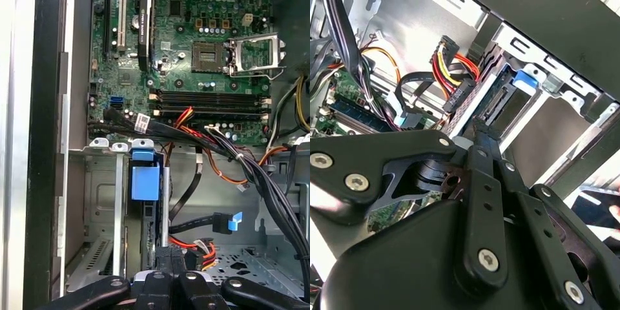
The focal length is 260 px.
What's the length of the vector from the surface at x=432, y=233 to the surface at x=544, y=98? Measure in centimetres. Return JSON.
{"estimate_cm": 14.7}
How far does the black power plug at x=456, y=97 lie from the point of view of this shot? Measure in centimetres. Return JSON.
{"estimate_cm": 15.7}
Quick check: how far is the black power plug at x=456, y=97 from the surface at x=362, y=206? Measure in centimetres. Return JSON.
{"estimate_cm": 10.3}
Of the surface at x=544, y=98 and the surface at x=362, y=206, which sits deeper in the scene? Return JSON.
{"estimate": "surface at x=544, y=98"}
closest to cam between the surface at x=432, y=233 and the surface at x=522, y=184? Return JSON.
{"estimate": "surface at x=432, y=233"}
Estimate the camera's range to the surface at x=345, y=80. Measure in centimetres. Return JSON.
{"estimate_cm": 32.3}
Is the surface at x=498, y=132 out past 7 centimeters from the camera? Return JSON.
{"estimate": true}
